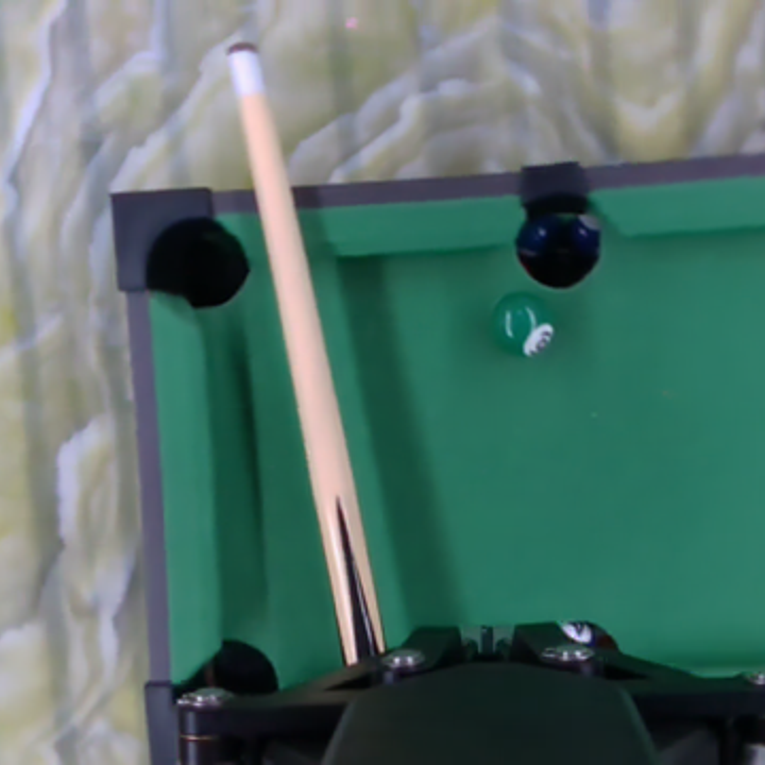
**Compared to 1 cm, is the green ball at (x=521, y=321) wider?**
yes

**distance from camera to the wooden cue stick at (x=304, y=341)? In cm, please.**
36.9 cm

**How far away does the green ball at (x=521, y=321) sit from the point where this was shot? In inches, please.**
14.7 in

